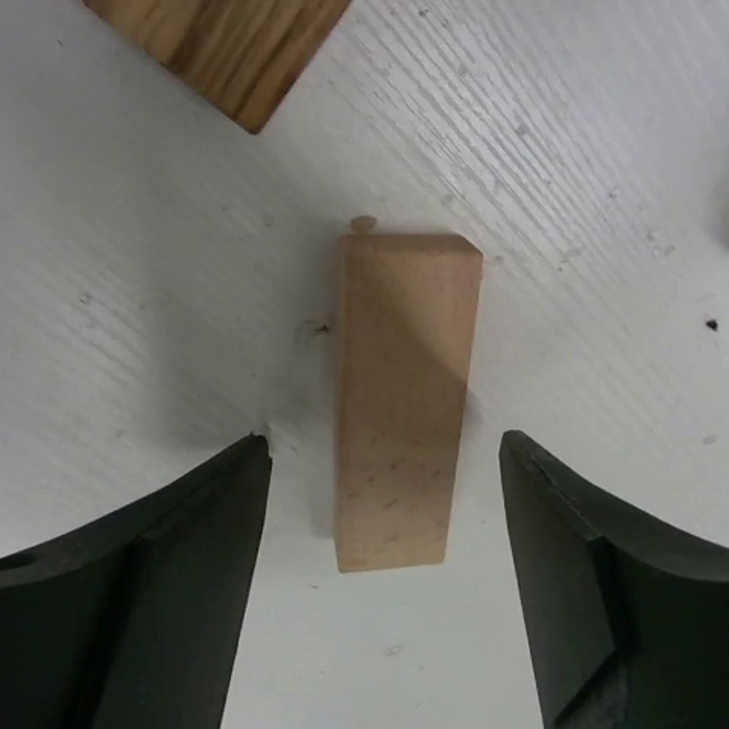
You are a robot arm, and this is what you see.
Operator: Reading the picture downward from its upper edge, which comes last, the striped tan block @ x=222, y=47 or the plain tan block @ x=406, y=395?
A. the striped tan block
B. the plain tan block
Robot: B.
Operator: If this image were projected onto a see-through screen, is the striped tan block @ x=222, y=47 on the right or left for viewers on the projector's side?
A. left
B. right
Robot: A.
Operator: If the image were flipped horizontally, which would be further left, the striped tan block @ x=222, y=47 or the plain tan block @ x=406, y=395?
A. the striped tan block
B. the plain tan block
Robot: B.
Operator: With y pointing up, when moving the mouse from the striped tan block @ x=222, y=47 to the plain tan block @ x=406, y=395, is the vertical offset negative or positive?
A. negative
B. positive
Robot: A.
